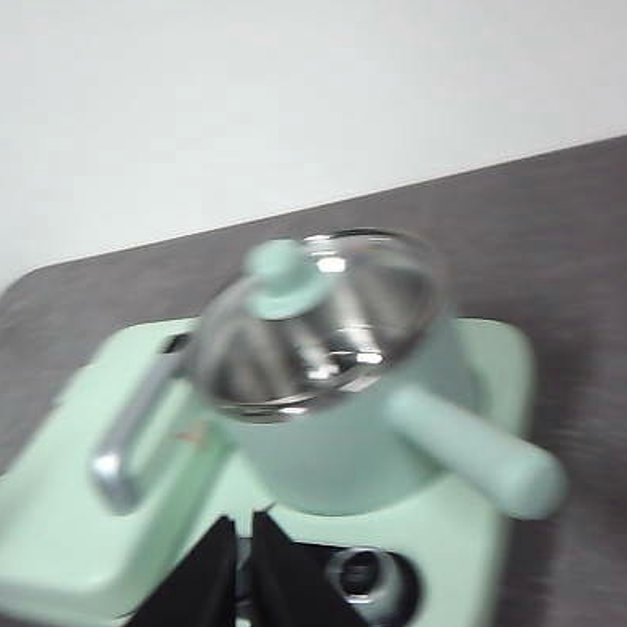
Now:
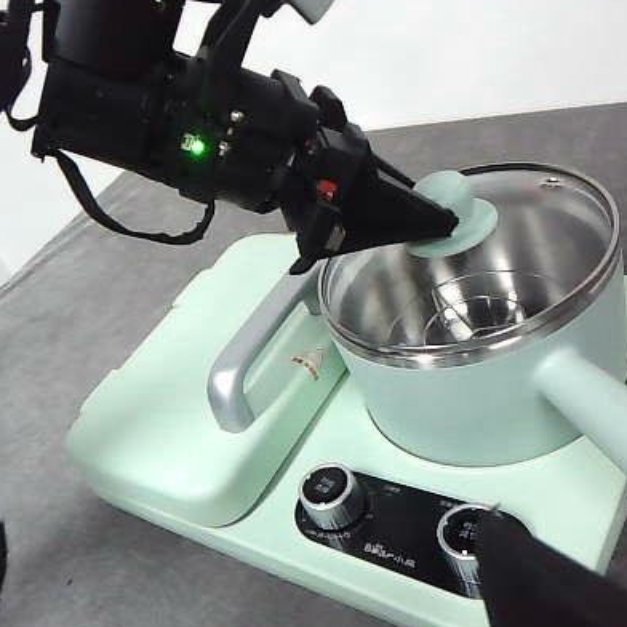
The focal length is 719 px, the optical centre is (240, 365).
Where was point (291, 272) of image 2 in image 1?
[164, 352]
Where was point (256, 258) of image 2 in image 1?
[134, 346]
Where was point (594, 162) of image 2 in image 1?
[438, 227]
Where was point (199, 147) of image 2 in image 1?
moved
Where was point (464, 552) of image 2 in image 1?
[354, 596]
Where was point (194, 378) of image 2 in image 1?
[78, 470]
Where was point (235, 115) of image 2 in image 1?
moved
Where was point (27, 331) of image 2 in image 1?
out of view
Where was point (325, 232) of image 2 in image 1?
moved
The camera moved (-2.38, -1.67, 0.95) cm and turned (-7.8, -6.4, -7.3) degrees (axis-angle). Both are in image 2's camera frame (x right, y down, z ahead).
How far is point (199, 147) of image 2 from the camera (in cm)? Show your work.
In image 1: it moved, so can't triangulate
Estimated depth ≈ 31.6 cm
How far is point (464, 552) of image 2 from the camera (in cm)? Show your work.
In image 1: (354, 596)
Lens distortion: small
Corrected for the turn = (354, 596) rotated by (7.8, 6.4, 7.3) degrees = (408, 513)
Disparity in x = 408 - 464 = -56 px
Pixels from centre = 408 - 240 = 168 px
Depth = (focal length * move right - pixels from centre * move ahead) / disparity = (719 * (-2.38) - 168 * 0.95) / (-56) = (-1711.22 - 159.6) / (-56) = -1870.82 / (-56) = 33.4 cm
